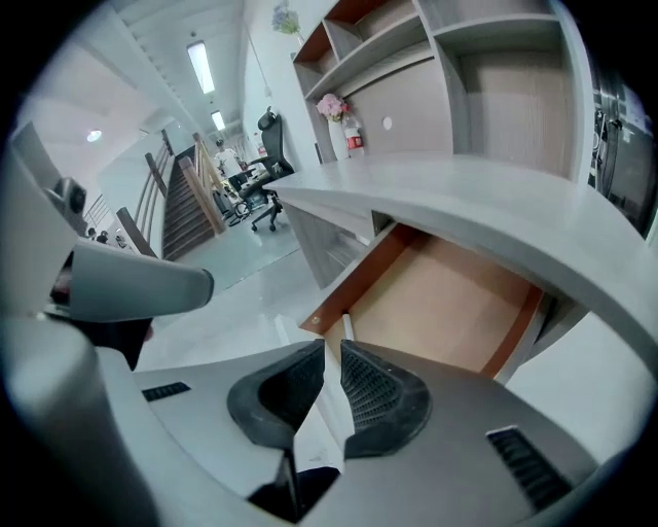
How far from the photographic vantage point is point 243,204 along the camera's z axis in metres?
2.380

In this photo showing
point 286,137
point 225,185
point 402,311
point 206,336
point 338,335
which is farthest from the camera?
point 225,185

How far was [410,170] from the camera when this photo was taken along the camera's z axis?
0.148 metres

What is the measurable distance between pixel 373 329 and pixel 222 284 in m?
1.226

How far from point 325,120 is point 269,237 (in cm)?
105.0

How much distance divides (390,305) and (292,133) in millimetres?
1558

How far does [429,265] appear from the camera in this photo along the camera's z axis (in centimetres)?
18.3

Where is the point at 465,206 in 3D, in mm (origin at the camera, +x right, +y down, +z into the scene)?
(66, -29, 60)

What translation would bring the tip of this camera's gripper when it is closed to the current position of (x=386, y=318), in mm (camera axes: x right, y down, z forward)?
(76, 14, 77)

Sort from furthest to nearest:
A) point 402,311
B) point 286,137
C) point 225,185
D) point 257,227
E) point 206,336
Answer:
1. point 225,185
2. point 257,227
3. point 286,137
4. point 206,336
5. point 402,311

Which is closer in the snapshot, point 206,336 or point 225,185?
point 206,336

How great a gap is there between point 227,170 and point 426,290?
4208 millimetres

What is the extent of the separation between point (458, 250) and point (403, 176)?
120mm

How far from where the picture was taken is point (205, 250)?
1.778 metres

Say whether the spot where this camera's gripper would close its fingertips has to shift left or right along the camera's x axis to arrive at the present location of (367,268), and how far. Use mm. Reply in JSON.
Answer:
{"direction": "right", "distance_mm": 53}

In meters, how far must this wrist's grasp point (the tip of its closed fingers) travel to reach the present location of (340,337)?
0.109

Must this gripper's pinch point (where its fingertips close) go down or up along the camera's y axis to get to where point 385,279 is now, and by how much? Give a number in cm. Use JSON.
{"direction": "up", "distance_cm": 3.3}

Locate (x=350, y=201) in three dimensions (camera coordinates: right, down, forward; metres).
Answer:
(0.017, -0.058, 0.135)

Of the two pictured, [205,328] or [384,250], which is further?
[205,328]

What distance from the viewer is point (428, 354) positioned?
0.136m

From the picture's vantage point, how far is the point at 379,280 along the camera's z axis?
0.213m

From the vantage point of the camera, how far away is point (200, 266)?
4.696 ft

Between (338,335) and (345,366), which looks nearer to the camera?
(345,366)

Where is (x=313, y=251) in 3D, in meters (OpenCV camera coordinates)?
(-0.106, -0.077, 0.886)

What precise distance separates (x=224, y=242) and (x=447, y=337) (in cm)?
218.4

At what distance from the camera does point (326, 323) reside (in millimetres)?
209

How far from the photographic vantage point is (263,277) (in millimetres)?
1024
